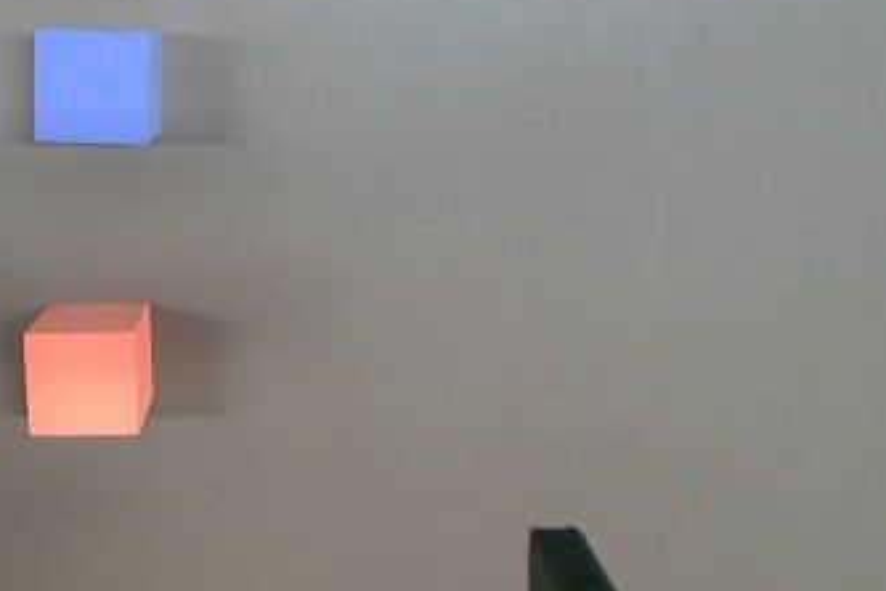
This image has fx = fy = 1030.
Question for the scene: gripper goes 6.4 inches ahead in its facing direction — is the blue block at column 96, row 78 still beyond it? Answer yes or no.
Yes.

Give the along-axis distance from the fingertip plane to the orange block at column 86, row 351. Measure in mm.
Approximately 399 millimetres.

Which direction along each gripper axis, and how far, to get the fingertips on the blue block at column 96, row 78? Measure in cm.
Left: 9.0 centimetres, up: 6.7 centimetres, forward: 38.9 centimetres.

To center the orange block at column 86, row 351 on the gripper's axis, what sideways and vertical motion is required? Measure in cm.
Left: 10.2 centimetres, down: 8.4 centimetres.

